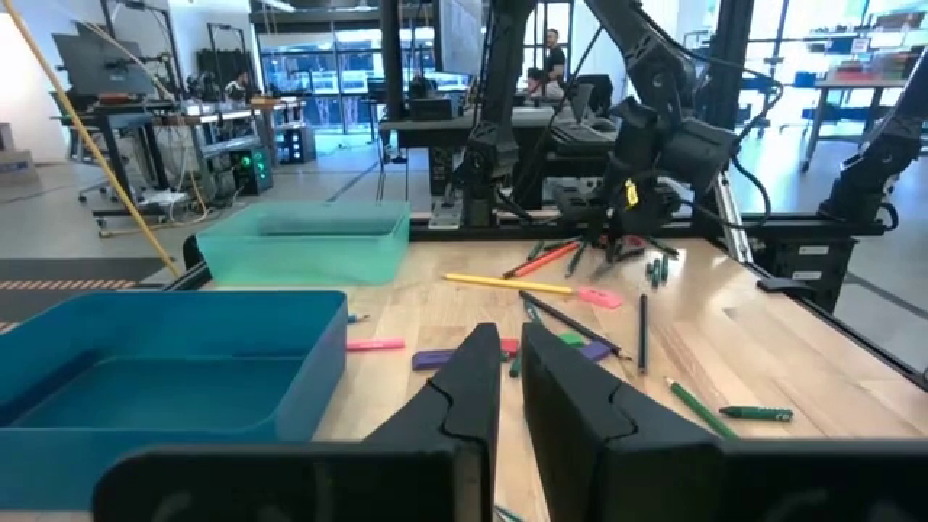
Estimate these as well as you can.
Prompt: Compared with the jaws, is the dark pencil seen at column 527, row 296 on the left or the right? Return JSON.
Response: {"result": "right"}

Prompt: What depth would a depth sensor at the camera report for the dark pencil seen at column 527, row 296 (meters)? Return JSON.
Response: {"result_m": 0.553}

